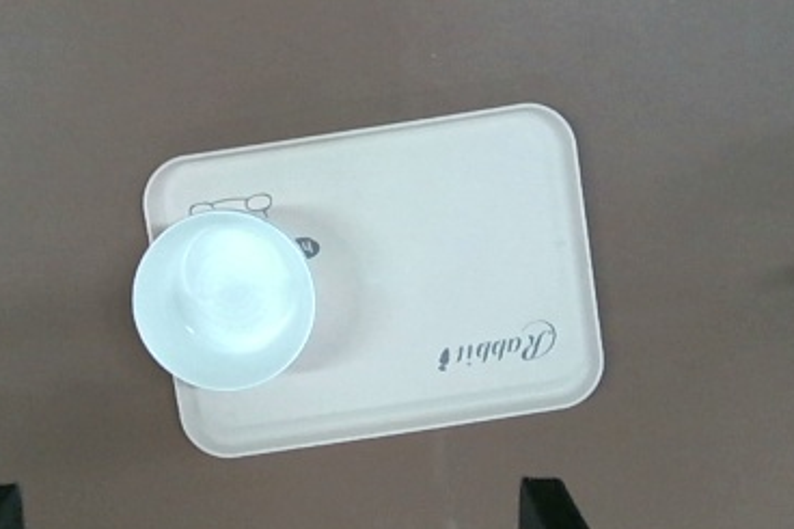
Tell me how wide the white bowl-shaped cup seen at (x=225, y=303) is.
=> 0.119 meters
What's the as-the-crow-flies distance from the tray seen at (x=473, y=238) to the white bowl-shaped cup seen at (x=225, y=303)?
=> 0.181 meters
